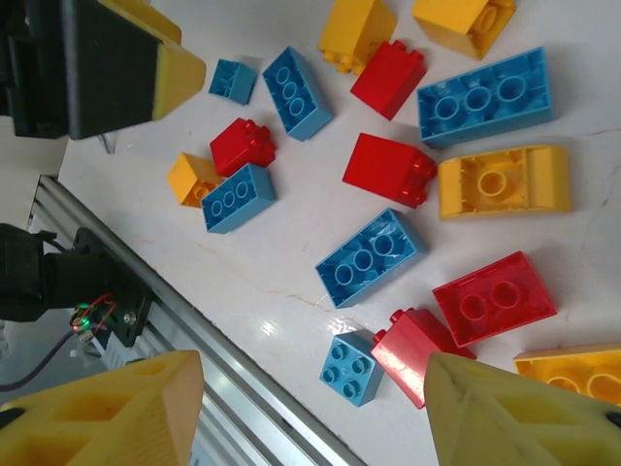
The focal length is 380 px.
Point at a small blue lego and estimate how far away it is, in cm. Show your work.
Location: (246, 193)
Opposite edges: (206, 225), (269, 175)
Size in the image = sqrt((269 - 206)**2 + (225 - 175)**2) = 80 px
Physical size ~ 6.8 cm
Distance = focal length * physical size / size in the image = 380 * 6.8 / 80 = 32.3 cm
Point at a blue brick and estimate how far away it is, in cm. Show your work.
Location: (499, 97)
Opposite edges: (477, 70), (493, 134)
Size in the image = sqrt((493 - 477)**2 + (134 - 70)**2) = 66 px
Physical size ~ 3.4 cm
Distance = focal length * physical size / size in the image = 380 * 3.4 / 66 = 19.6 cm
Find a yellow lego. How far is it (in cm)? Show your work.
Location: (359, 24)
Opposite edges: (327, 23), (379, 43)
Size in the image = sqrt((379 - 327)**2 + (43 - 23)**2) = 56 px
Physical size ~ 3.7 cm
Distance = focal length * physical size / size in the image = 380 * 3.7 / 56 = 25.1 cm
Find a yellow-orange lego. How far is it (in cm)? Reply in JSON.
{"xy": [518, 180], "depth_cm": 19.1}
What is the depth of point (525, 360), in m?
0.17
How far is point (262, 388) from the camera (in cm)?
29.8
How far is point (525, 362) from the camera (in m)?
0.18
